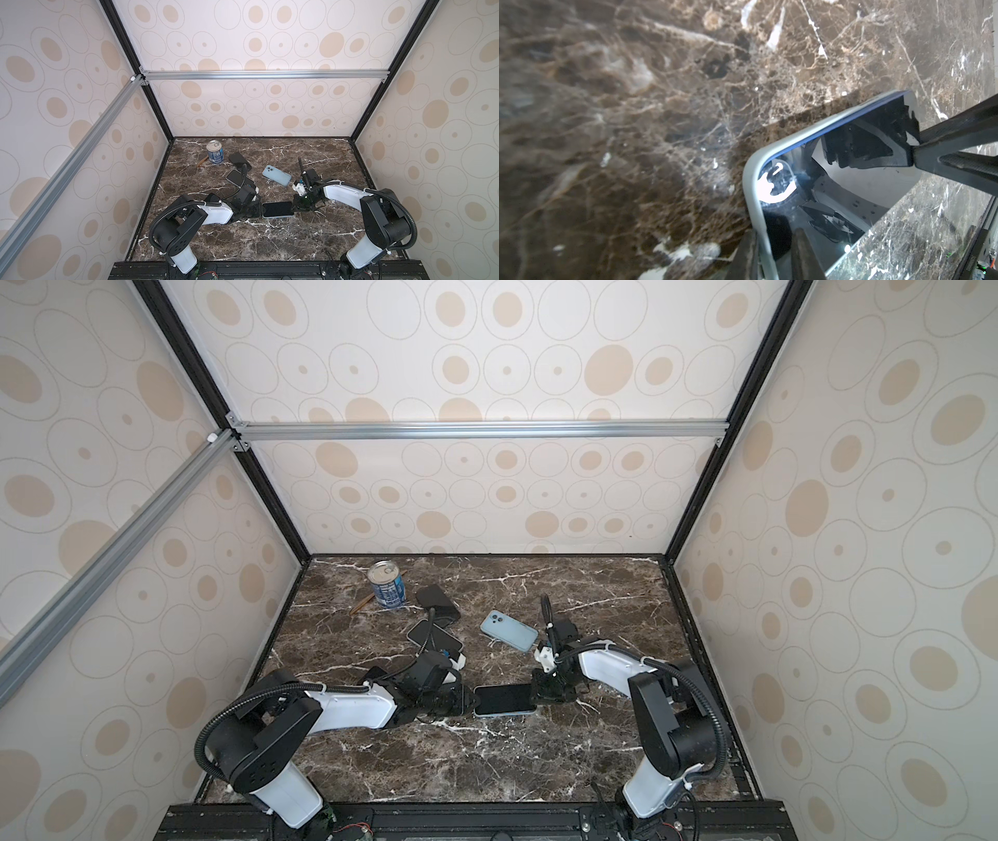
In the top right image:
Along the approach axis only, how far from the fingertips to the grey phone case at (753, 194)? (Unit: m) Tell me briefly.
Roughly 0.005 m ahead of the tips.
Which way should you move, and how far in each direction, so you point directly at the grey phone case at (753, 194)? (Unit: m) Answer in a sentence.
Jog 0.008 m left and 0.022 m up.
